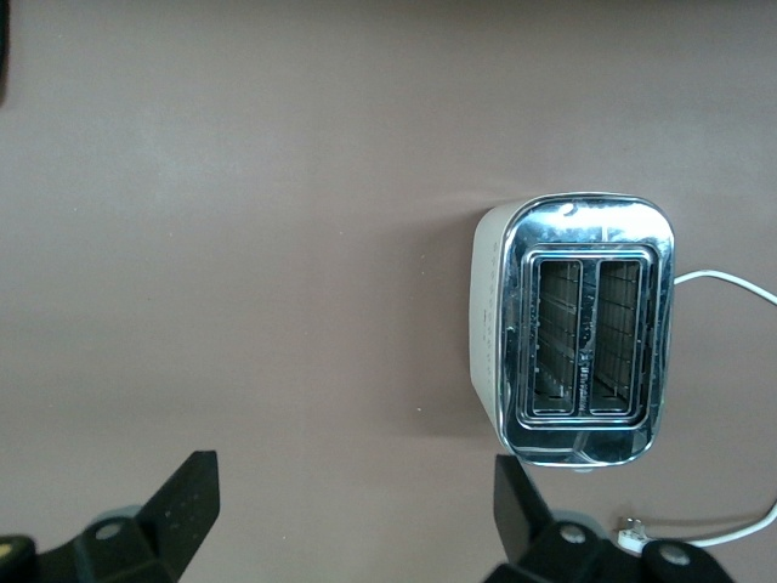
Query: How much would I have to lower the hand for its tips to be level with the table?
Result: Roughly 431 mm
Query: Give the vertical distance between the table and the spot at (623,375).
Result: Roughly 166 mm
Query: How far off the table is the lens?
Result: Roughly 586 mm
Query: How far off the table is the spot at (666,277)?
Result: Roughly 182 mm
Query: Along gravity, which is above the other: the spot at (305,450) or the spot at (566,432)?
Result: The spot at (566,432)
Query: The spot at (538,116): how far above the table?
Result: Roughly 0 mm
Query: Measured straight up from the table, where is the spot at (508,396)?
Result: Roughly 176 mm
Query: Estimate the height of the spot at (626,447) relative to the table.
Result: Roughly 179 mm
